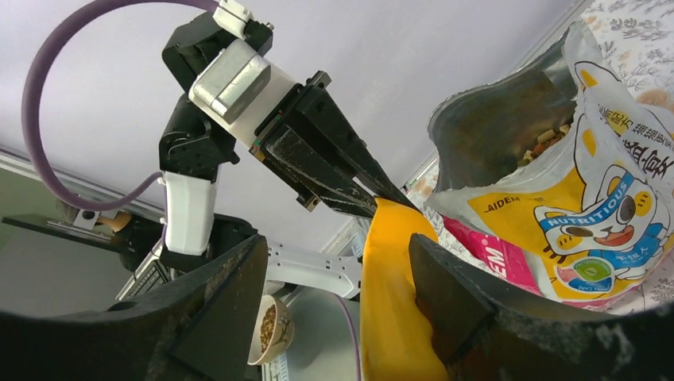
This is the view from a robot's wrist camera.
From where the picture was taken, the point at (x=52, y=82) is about 626 millimeters away.
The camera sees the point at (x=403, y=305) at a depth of 126 millimeters.
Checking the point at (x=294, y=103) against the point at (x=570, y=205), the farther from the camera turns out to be the point at (x=570, y=205).
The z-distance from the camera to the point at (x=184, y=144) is 321 millimeters.
